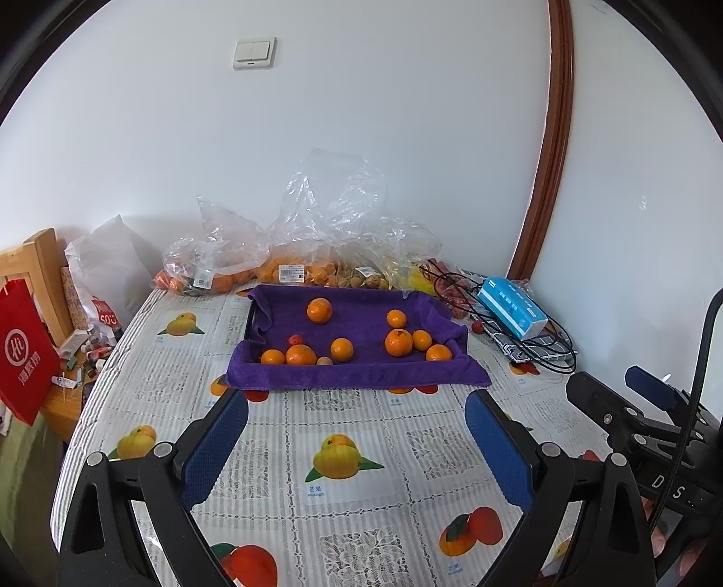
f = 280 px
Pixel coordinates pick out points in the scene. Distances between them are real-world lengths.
Please give distance of the spot at pixel x=491, y=197 from the spot at pixel x=350, y=157.
422 millimetres.
What's the depth of the spot at pixel x=217, y=121 in this frame?
442 millimetres.
Looking at this photo, what's the depth of the spot at pixel x=270, y=263?
542 millimetres.
Tell me how far into the scene the spot at pixel x=350, y=157 sits, measured from the camera.
460 millimetres.
At what distance from the camera does the spot at pixel x=491, y=197 appear?
645 millimetres.
Out of the spot at pixel x=377, y=402 and the spot at pixel x=400, y=361, which one is the farther away?
The spot at pixel x=400, y=361.
How far does the camera sit from the spot at pixel x=206, y=325?
425 millimetres.
